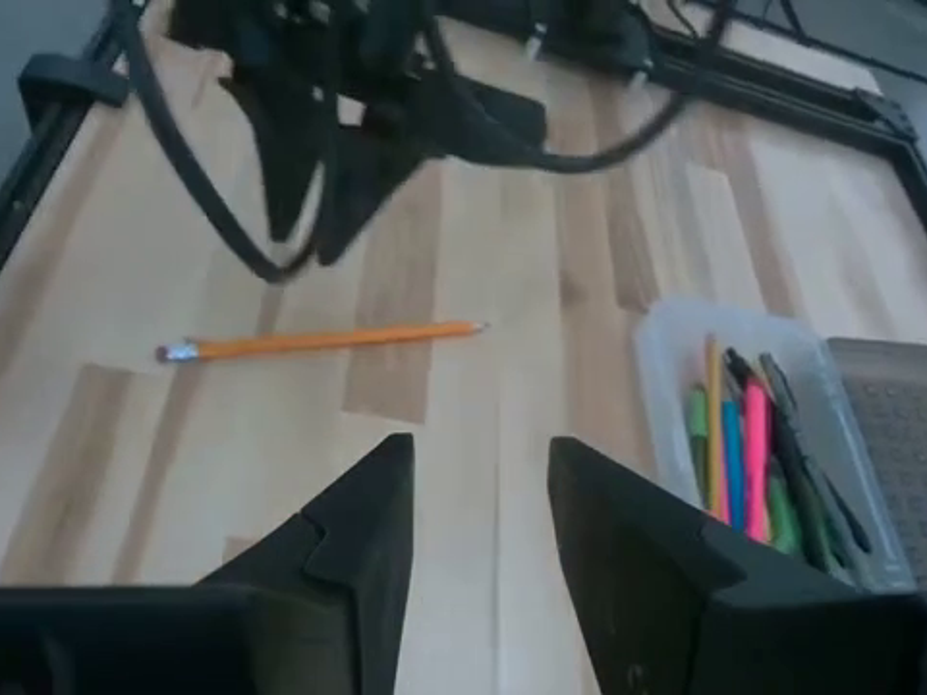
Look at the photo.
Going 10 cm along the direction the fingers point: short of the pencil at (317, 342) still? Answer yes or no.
yes
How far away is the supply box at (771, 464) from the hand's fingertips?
about 33.5 cm
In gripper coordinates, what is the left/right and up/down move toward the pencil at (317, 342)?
left: 6.9 cm and down: 6.1 cm
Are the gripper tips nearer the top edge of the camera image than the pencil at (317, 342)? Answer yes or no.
no
